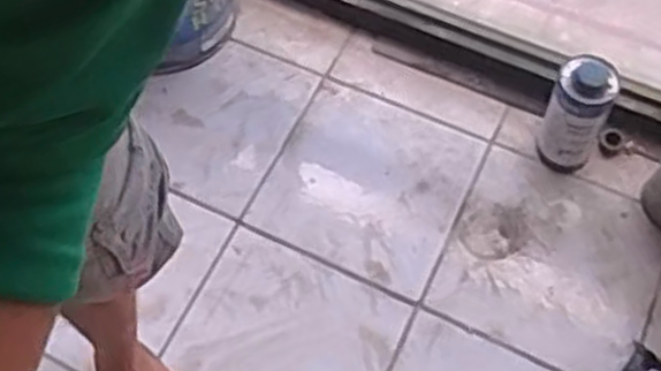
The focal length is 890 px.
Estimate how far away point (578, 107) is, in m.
1.284
